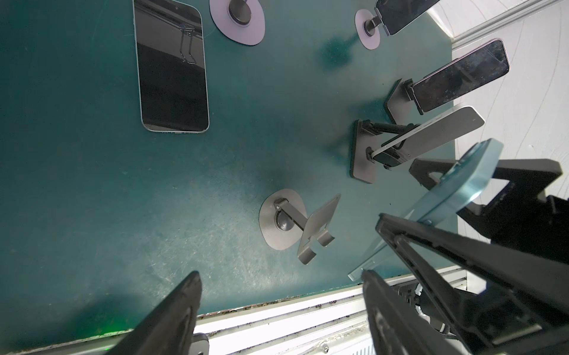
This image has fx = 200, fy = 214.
Given the light-blue phone at pixel 467,184 and the dark phone at pixel 172,70, which one is closer to the end-effector's fingertips?
the light-blue phone
To get the dark phone at pixel 172,70 over to the grey stand at pixel 295,221, would it have to go right or left in the image?
right
To drag the dark phone at pixel 172,70 across to the grey stand at pixel 295,221, does it go up or down in the image?
down
Compared with the grey stand at pixel 295,221, is the light-blue phone at pixel 467,184 closer to the camera or farther from it?
closer
